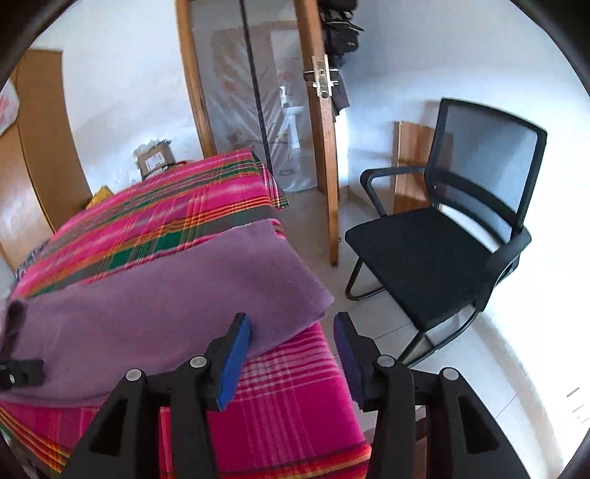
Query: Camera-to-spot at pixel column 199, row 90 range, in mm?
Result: 1048
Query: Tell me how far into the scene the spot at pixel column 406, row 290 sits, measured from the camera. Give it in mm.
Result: 525
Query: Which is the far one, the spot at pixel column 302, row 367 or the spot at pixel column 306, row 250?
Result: spot at pixel column 306, row 250
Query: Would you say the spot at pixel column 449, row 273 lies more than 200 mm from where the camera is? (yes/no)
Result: Yes
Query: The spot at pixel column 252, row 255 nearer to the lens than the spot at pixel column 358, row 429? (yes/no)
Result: No
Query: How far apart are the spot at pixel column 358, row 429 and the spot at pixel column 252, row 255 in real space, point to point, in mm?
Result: 128
